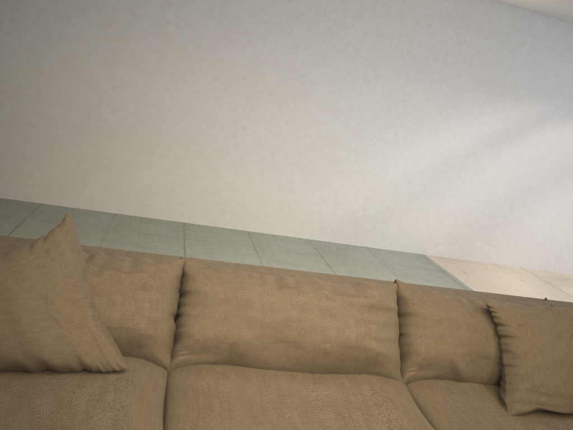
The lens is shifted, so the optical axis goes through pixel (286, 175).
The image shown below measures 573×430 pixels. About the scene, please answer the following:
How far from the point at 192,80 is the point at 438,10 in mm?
2311

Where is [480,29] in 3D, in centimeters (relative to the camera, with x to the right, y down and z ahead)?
(181, -137, 462)

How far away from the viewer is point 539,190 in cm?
510

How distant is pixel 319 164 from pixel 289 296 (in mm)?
2977

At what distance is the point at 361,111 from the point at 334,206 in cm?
93

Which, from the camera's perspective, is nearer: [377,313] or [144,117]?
[377,313]

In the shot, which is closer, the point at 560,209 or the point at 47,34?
the point at 47,34

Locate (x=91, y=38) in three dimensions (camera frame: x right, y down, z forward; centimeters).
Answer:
(-156, -109, 394)

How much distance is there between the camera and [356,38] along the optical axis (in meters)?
4.39

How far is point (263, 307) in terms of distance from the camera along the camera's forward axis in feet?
5.23

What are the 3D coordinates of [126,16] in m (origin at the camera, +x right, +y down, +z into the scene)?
(-1.29, -1.28, 3.97)

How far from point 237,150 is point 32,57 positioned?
1.78 meters

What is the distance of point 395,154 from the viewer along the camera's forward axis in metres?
4.69

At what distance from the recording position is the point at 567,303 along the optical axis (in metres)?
2.17

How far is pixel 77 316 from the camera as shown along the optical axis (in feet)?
4.52

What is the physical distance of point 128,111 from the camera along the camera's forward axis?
411 centimetres

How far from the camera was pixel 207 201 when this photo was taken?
4.40 meters

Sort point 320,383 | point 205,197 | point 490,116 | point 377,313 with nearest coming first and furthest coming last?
1. point 320,383
2. point 377,313
3. point 205,197
4. point 490,116

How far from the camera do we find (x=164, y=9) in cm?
402

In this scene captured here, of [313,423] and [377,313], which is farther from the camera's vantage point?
[377,313]

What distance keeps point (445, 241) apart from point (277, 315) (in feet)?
12.4

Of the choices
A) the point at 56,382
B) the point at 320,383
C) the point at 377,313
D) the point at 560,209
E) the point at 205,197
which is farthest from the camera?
the point at 560,209

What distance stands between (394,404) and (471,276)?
3.30 m
